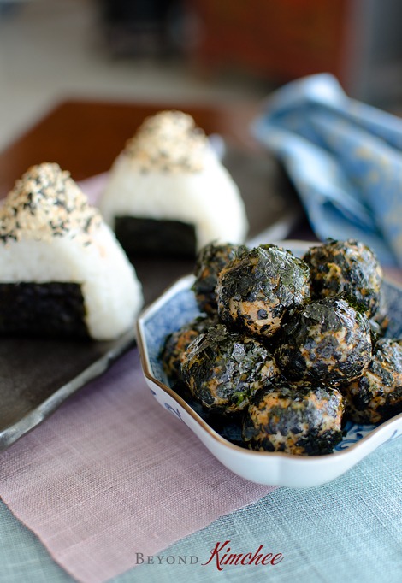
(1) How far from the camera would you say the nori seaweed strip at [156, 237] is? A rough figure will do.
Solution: It's 51cm away.
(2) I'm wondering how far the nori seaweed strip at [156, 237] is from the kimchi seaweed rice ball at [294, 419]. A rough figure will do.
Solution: I get 18cm.
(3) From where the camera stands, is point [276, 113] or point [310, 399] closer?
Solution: Going with point [310, 399].
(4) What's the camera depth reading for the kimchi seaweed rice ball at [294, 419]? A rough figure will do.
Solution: It's 35cm away.
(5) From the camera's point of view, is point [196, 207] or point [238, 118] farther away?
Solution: Probably point [238, 118].
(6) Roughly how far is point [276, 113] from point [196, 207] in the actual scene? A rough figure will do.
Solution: ~13cm
